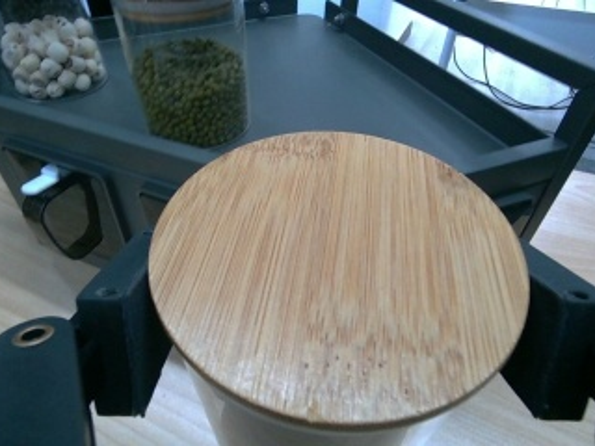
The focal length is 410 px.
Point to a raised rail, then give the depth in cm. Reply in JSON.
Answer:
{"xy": [512, 41], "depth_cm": 21.8}

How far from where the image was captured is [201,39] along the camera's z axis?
0.189 m

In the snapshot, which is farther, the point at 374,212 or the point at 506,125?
the point at 506,125

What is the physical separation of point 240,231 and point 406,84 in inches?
10.14

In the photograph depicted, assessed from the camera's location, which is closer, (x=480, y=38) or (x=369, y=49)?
(x=480, y=38)

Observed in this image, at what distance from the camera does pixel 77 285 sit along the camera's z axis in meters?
0.317

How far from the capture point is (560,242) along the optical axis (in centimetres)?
36.1

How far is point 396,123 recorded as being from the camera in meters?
0.255

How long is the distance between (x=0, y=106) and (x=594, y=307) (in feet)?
0.923

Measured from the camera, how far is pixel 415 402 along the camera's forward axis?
5.6 cm

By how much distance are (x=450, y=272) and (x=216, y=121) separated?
17.5 cm

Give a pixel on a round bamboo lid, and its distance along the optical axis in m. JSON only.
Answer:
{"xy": [337, 279], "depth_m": 0.070}

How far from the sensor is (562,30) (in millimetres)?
1512

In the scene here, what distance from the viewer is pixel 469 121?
25.8 cm

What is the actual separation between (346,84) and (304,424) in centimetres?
27.5

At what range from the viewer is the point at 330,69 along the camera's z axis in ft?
1.031

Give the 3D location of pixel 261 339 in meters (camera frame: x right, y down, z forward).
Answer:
(-0.006, 0.018, 0.062)

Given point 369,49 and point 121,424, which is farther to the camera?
point 369,49

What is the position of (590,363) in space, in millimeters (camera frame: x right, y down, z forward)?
(50, 24, 71)
